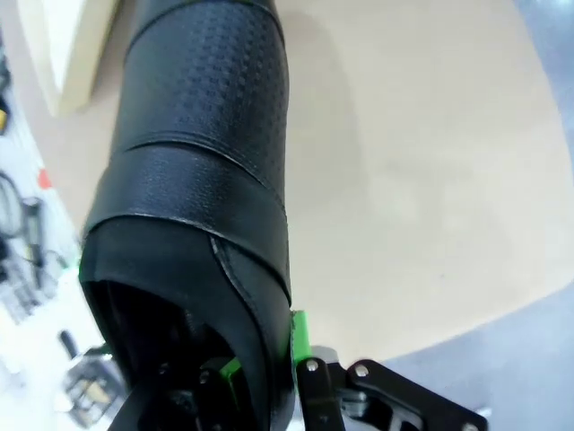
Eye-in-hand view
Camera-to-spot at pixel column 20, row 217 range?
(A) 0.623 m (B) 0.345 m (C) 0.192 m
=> (A)
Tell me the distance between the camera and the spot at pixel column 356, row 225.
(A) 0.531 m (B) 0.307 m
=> (B)
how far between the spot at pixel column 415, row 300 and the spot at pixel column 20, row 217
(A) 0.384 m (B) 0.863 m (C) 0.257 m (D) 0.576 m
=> (B)
